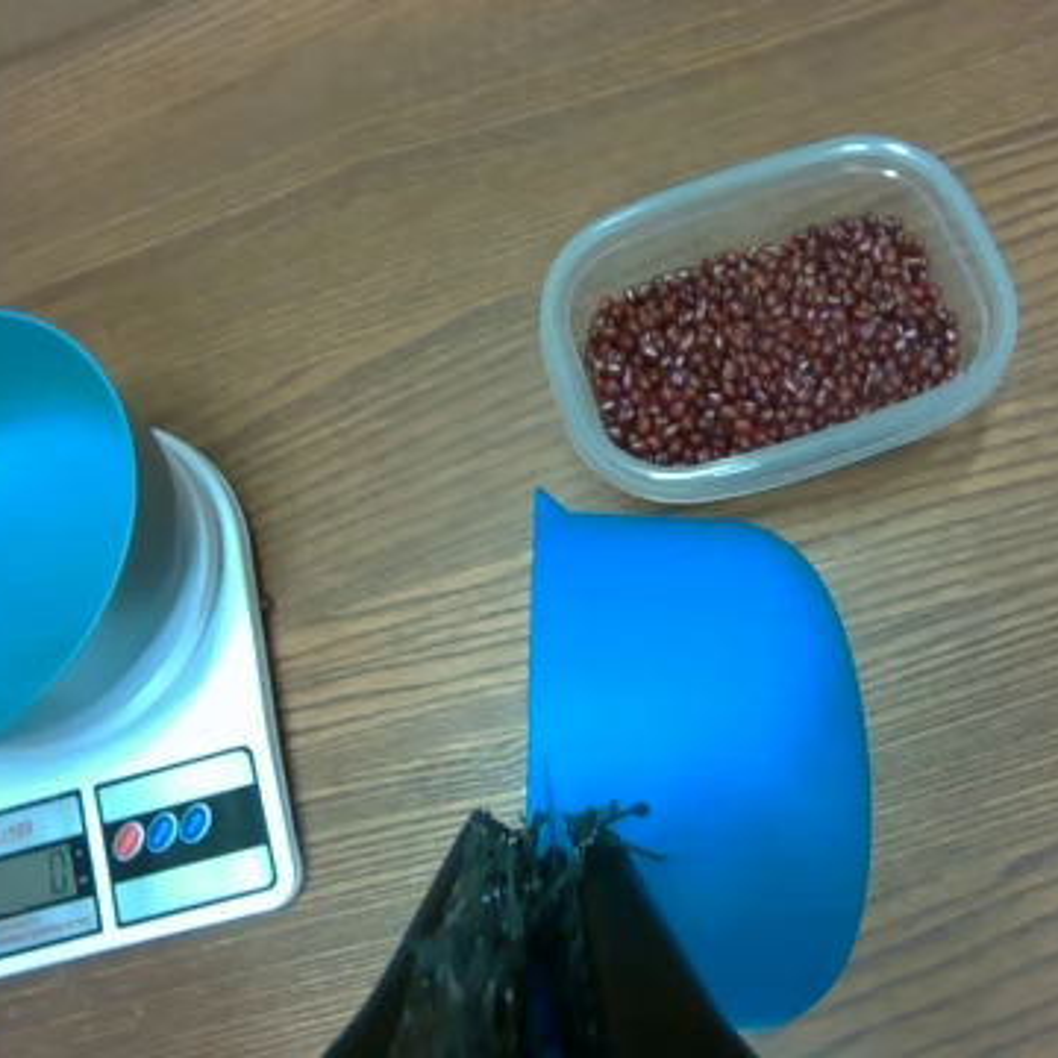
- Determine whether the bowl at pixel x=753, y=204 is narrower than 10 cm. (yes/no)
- No.
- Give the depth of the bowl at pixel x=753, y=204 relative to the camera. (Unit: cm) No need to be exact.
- 36 cm.
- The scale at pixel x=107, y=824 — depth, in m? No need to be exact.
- 0.37 m.
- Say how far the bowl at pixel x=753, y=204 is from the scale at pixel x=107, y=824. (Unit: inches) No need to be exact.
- 14 in.
